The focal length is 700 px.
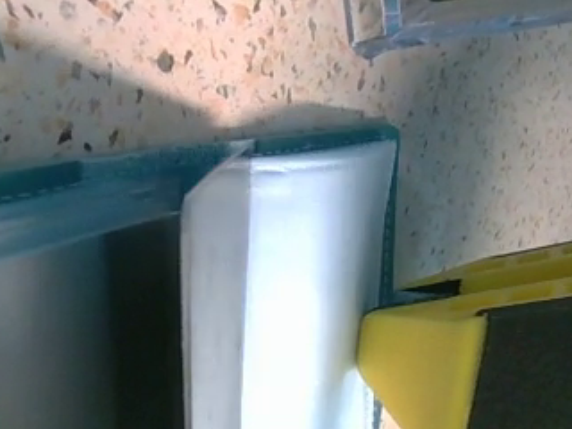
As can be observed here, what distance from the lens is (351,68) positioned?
0.527 feet

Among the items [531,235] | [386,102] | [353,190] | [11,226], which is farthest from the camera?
[531,235]

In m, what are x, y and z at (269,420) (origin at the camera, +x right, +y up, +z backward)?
(-0.003, -0.043, -0.142)

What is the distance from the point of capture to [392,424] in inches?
8.31

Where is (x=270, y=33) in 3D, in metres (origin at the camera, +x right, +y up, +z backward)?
(-0.003, 0.033, -0.135)

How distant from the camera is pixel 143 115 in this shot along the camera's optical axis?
110 millimetres

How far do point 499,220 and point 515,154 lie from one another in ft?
0.08

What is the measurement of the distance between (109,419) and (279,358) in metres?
0.04

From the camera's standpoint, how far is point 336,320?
0.518 feet

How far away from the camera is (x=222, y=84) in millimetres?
125

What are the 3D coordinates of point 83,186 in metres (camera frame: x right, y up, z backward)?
(-0.029, 0.004, -0.098)

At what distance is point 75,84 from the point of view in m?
0.10

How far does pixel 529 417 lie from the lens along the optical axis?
13.7 centimetres

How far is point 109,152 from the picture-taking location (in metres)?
0.11

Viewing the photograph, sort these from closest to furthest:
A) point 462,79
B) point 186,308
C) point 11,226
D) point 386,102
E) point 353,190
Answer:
point 11,226, point 186,308, point 353,190, point 386,102, point 462,79

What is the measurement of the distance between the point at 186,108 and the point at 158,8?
0.055ft

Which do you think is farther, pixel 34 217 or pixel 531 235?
pixel 531 235

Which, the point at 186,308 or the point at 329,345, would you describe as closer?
the point at 186,308

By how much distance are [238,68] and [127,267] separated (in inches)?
1.73

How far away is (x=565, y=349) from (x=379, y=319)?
0.04m

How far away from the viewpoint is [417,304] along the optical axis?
0.16m

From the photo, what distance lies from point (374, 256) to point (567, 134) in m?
0.17

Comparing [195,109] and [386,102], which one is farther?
[386,102]
